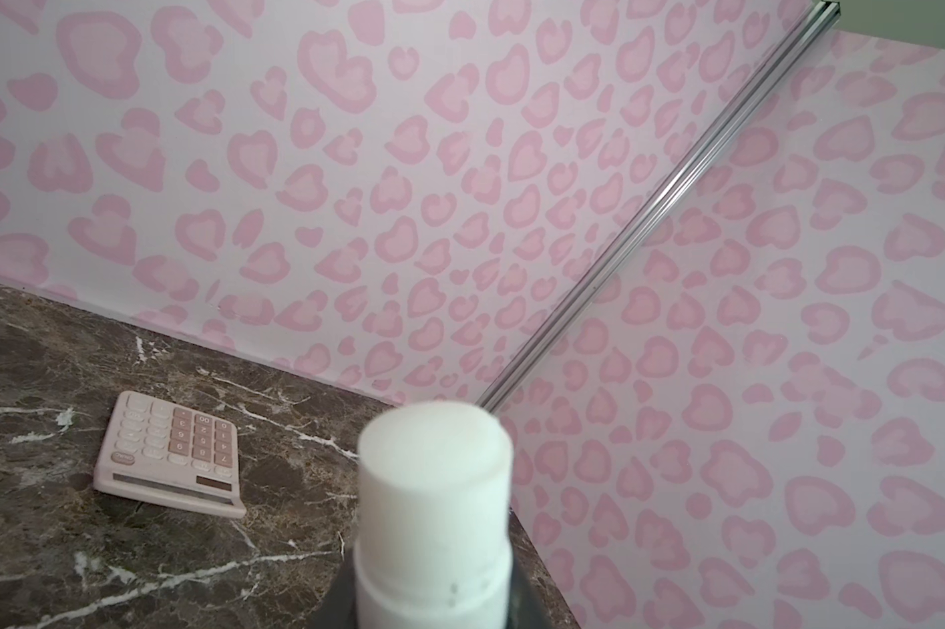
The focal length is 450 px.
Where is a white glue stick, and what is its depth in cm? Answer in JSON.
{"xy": [433, 547], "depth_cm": 5.9}
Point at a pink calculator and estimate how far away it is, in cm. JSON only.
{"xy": [166, 459], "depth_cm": 40.5}
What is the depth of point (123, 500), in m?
0.377
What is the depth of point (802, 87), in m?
0.760
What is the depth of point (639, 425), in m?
0.770
